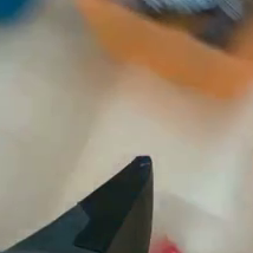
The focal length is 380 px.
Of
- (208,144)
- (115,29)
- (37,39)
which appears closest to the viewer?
(115,29)

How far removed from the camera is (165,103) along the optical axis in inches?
9.67

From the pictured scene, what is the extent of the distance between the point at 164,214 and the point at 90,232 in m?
0.17

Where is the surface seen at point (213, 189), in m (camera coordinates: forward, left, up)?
(0.229, -0.053, -0.038)

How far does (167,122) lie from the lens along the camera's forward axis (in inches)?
9.52

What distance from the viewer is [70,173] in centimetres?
23.3

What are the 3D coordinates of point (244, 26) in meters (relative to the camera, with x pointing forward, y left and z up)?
(0.258, -0.083, 0.070)

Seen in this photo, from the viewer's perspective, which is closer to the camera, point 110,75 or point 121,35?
point 121,35

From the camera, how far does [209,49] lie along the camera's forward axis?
18.5 cm

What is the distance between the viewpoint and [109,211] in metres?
0.07

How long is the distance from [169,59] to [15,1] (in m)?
0.10

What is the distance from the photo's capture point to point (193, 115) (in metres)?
0.24

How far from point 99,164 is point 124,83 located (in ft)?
0.18

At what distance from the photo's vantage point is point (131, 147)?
23.7 centimetres

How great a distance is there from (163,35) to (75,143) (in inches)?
3.43

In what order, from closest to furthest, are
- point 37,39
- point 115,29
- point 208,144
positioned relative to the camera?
point 115,29, point 208,144, point 37,39

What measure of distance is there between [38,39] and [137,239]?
20.4cm

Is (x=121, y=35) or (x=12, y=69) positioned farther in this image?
(x=12, y=69)

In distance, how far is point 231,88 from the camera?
219 mm

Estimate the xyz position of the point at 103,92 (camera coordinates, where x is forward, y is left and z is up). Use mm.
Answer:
(248, 14, 22)

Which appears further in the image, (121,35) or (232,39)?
(232,39)

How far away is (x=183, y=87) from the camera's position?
250mm

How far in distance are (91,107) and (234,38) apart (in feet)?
0.36
